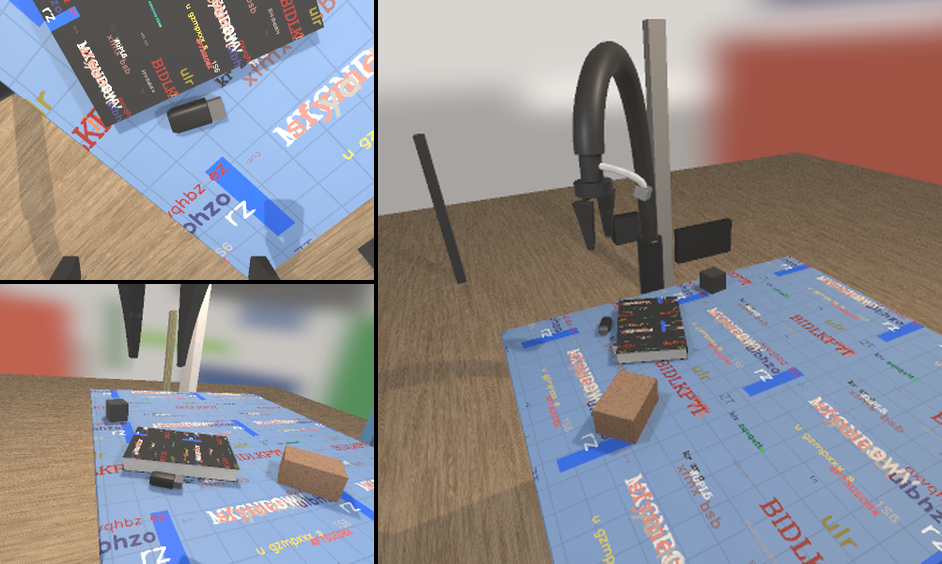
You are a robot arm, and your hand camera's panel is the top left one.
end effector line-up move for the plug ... 0.032m right, 0.010m up
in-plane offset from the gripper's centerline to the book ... 0.004m right, 0.103m up
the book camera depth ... 0.272m
